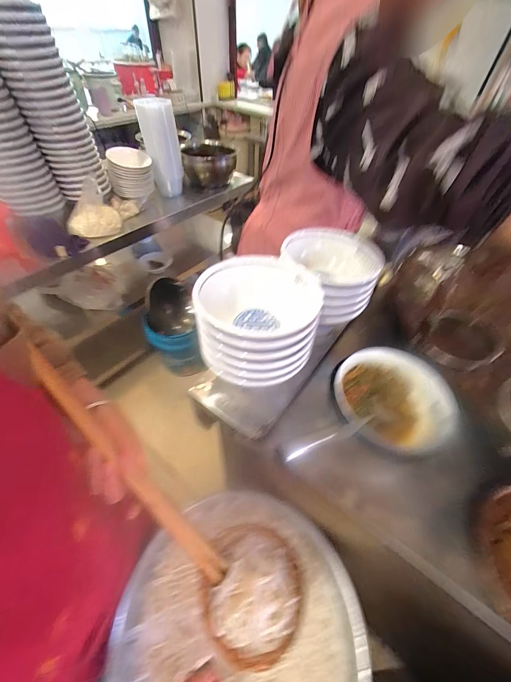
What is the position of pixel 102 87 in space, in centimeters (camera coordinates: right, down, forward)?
(-96.8, -160.2, 169.9)

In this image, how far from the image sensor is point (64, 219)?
1055mm

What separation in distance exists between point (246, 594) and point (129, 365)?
1287mm

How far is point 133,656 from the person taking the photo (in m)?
0.50

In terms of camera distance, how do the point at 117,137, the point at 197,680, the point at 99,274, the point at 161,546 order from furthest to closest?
1. the point at 117,137
2. the point at 99,274
3. the point at 161,546
4. the point at 197,680

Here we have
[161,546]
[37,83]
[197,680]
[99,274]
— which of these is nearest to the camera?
[197,680]

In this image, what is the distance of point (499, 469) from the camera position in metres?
0.46

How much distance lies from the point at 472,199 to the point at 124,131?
228.3 centimetres

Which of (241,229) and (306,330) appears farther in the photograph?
(241,229)

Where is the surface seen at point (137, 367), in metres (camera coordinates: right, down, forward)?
(-0.646, 0.146, 1.475)

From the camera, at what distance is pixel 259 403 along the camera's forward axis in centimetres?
51.8

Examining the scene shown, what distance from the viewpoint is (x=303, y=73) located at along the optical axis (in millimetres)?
538

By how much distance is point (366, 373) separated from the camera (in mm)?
547

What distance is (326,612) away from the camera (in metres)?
0.55

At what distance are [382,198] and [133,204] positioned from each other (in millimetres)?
1100

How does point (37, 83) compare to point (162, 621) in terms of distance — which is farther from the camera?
point (37, 83)

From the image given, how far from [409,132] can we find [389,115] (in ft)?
0.21

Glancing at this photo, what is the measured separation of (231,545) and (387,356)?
440 millimetres

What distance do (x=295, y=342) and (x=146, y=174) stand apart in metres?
1.14

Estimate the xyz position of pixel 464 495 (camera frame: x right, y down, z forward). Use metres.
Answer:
(0.365, 0.269, 0.469)

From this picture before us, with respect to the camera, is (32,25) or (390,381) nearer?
(390,381)

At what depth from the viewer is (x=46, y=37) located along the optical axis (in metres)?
0.72

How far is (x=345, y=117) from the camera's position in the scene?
0.47 meters
